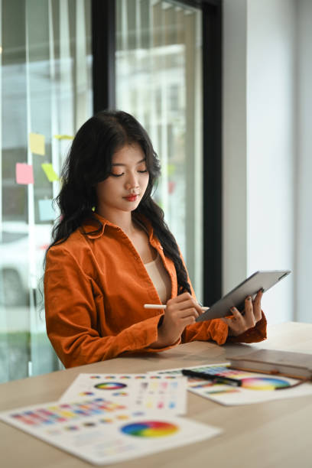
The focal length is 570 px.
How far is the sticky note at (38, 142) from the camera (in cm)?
225.2
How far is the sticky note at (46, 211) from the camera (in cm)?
228.7
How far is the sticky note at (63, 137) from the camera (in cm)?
235.2
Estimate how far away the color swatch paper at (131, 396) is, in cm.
95.6
